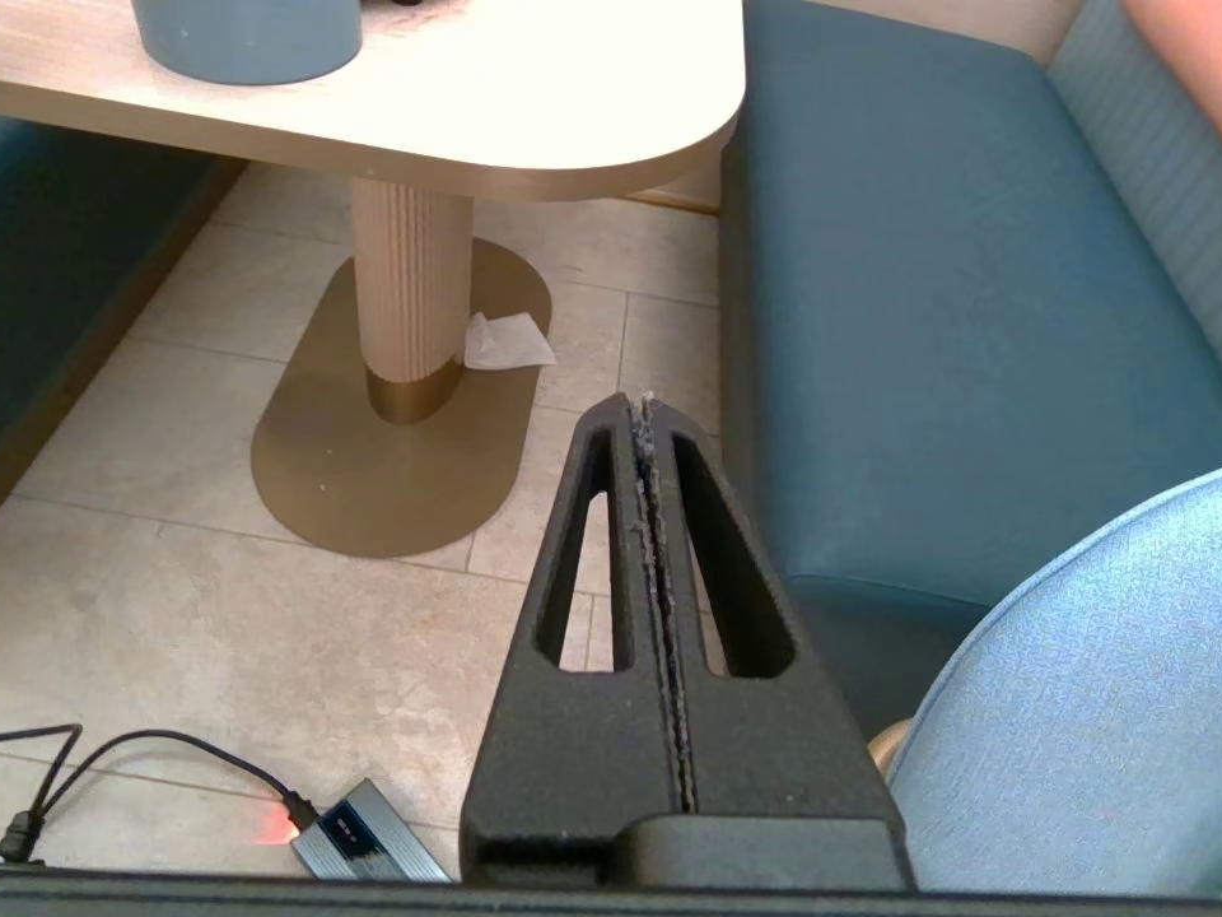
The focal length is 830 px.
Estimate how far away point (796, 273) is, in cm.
87.9
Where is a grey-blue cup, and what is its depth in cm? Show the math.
Position in the image: (247, 42)
Edge pixels: (143, 42), (360, 42)
Span in the image = 360 − 143 = 217 px
Real span ≈ 11.2 cm
Distance from the camera = focal length × real span ÷ span in the image = 830 × 11.2 ÷ 217 = 42.8 cm
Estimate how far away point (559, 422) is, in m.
1.265
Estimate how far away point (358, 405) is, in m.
1.246
